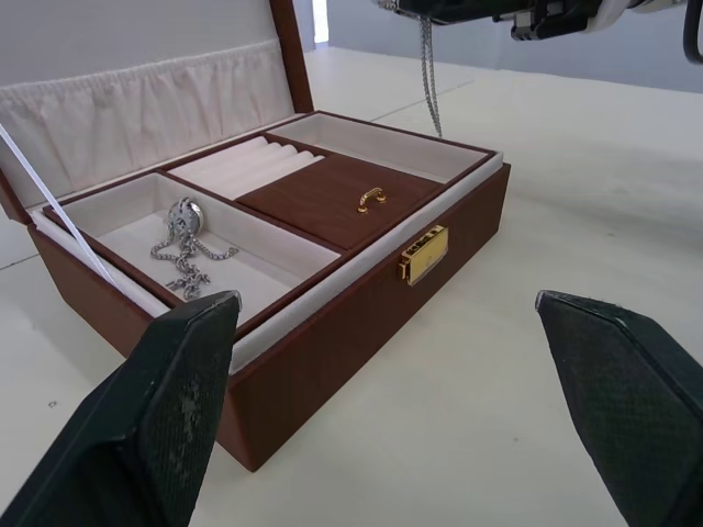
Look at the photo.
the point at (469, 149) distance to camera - 11.0 inches
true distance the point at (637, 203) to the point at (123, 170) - 14.4 inches
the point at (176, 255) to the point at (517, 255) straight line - 8.1 inches
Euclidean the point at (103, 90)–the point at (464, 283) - 9.8 inches
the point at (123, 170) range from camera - 11.0 inches
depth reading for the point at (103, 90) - 10.4 inches
